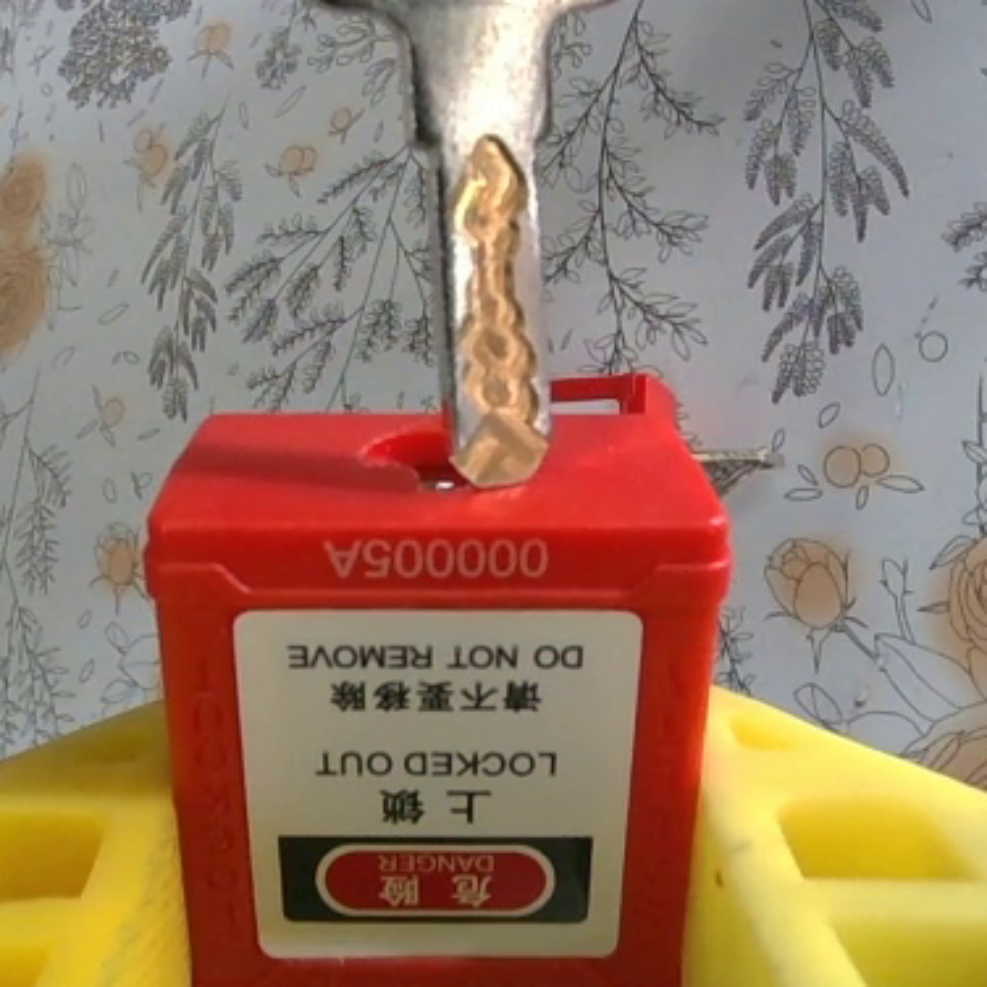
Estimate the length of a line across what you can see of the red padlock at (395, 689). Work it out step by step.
Physical span: about 3.6 cm
Endpoints: (164, 689), (710, 689)
Apparent span = 710 - 164 = 546 px
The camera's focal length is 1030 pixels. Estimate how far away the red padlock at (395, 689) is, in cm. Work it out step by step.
Depth = focal length * physical span / apparent span = 1030 * 3.6 / 546 = 6.8 cm
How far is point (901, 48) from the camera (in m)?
0.241
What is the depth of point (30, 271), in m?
0.368
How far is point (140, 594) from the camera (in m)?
0.304
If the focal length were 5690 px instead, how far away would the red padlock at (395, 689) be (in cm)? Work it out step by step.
Depth = focal length * physical span / apparent span = 5690 * 3.6 / 546 = 37.5 cm
